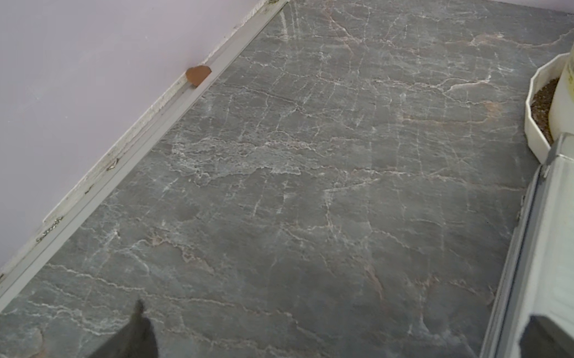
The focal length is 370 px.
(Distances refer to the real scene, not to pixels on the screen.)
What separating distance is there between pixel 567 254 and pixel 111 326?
21.2 centimetres

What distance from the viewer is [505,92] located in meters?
0.266

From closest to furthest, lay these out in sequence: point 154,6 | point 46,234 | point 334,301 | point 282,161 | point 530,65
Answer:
point 334,301 → point 282,161 → point 530,65 → point 46,234 → point 154,6

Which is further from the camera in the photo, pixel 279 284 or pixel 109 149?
pixel 109 149

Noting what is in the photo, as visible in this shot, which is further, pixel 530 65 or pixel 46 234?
pixel 46 234

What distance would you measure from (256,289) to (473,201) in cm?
13.6

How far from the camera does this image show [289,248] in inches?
8.67

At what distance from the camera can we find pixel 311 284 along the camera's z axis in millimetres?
206

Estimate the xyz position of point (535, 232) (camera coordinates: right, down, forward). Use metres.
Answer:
(0.098, 0.020, 0.139)

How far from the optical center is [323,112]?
0.281 meters

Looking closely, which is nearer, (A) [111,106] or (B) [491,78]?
(B) [491,78]

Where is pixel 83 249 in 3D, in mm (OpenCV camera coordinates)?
(-118, 37, 241)

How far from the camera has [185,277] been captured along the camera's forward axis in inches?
8.68

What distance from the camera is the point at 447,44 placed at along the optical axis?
1.016 ft

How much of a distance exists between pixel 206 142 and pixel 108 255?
90 millimetres

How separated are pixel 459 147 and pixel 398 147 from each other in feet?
0.137

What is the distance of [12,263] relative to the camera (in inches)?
11.67

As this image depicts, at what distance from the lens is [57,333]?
0.214 metres

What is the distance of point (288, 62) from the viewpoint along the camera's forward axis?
322 millimetres

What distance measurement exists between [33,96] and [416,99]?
0.273 meters

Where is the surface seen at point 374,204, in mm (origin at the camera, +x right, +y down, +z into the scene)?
(55, 14, 228)

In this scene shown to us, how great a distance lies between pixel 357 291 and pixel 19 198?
243 millimetres

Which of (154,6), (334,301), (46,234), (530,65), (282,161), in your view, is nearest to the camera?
(334,301)
